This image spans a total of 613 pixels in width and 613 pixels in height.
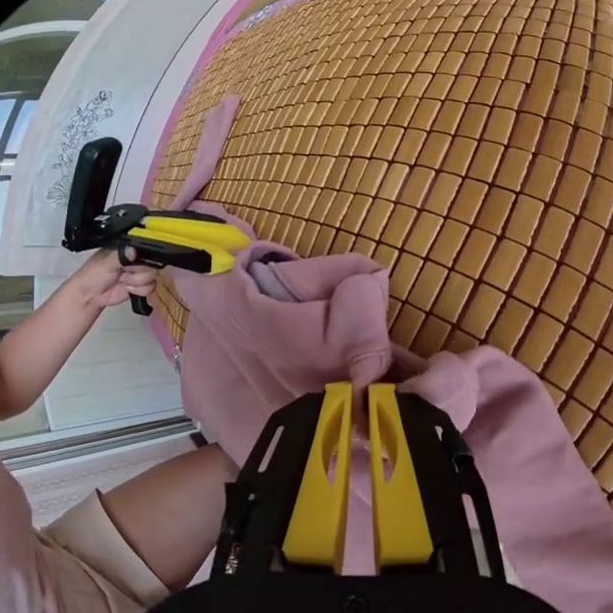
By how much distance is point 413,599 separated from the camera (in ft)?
0.095

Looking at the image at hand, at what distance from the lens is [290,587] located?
0.036 meters

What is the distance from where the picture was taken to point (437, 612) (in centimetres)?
2.5

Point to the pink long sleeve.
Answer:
[536,515]

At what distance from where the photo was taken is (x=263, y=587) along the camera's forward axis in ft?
0.118

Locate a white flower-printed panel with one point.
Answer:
(125, 94)

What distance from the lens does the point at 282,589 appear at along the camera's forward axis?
3.5cm

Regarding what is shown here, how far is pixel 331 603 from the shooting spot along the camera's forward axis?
3.1 cm

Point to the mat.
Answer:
(576, 144)
